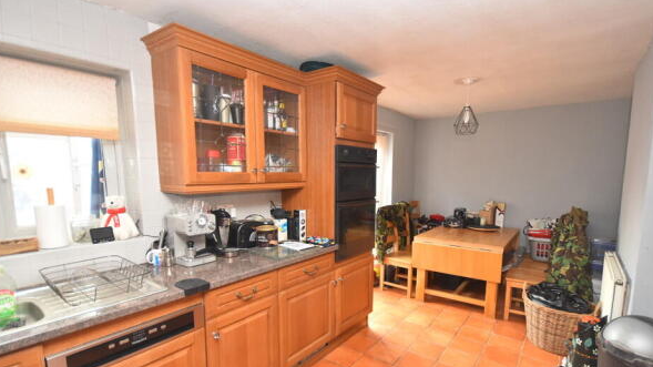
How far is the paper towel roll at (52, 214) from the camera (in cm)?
158.2
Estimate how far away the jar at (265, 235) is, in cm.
235.1
